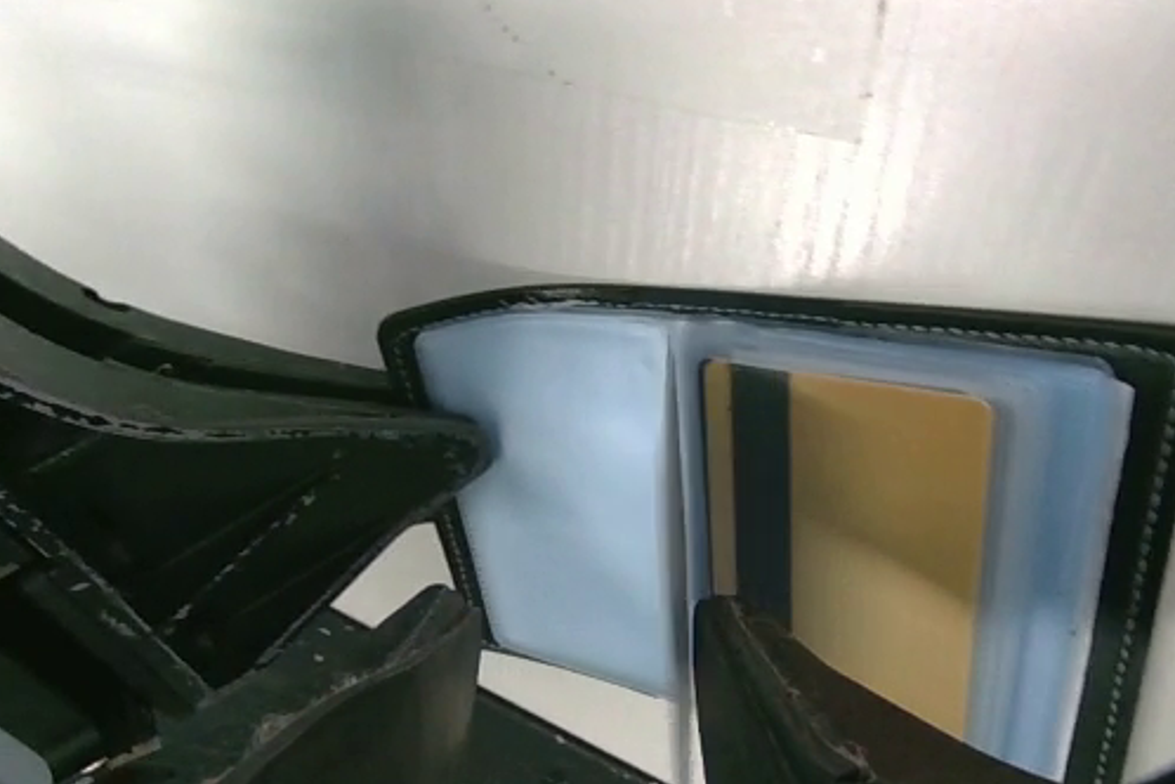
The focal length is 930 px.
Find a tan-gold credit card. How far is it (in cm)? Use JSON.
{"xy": [848, 482], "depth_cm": 16.8}
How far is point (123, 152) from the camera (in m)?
0.25
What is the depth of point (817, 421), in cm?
16.6
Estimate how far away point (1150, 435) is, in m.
0.15
